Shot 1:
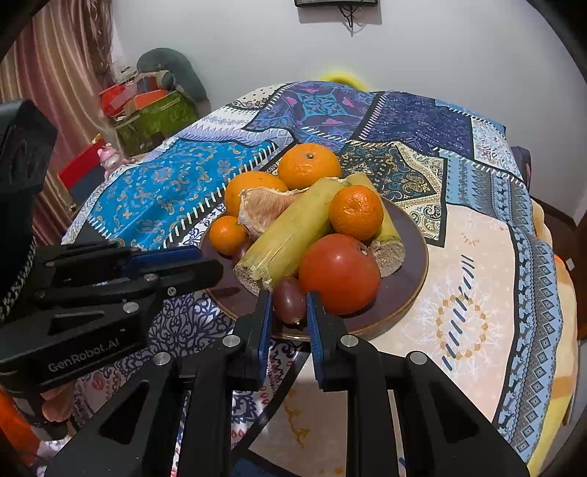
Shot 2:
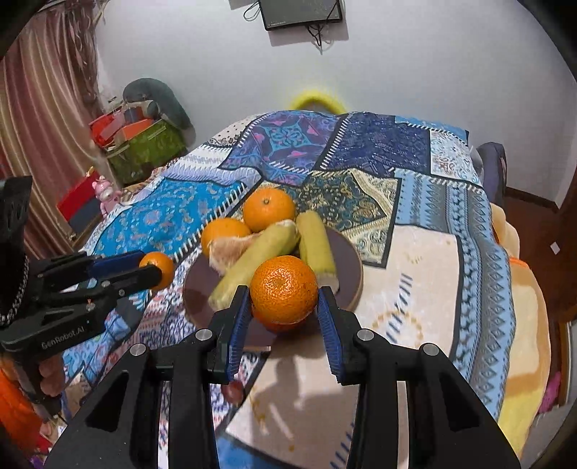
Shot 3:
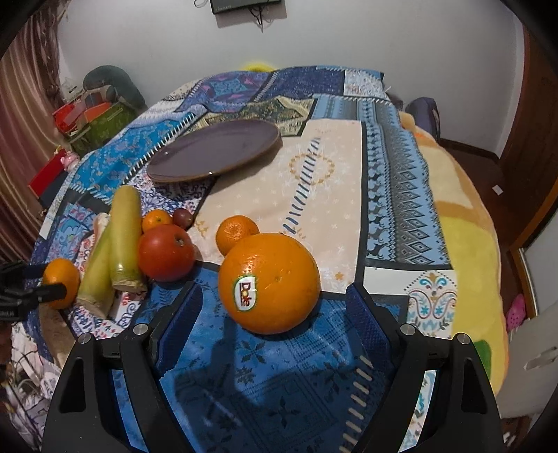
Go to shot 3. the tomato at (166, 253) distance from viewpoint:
14.8 cm
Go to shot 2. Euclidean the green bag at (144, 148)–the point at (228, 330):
152.5 cm
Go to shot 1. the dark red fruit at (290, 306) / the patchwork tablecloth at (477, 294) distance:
16.3 cm
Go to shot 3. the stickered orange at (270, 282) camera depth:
11.6 cm
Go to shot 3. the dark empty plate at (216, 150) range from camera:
29.3 cm
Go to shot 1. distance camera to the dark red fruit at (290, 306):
12.1 cm
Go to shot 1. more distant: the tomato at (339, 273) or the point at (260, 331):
the tomato at (339, 273)
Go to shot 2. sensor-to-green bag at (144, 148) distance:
116.5 cm
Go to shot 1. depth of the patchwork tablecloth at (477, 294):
13.9 cm
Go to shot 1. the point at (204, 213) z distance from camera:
24.6 cm
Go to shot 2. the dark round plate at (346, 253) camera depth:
23.6 cm
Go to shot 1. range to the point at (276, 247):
14.3 cm
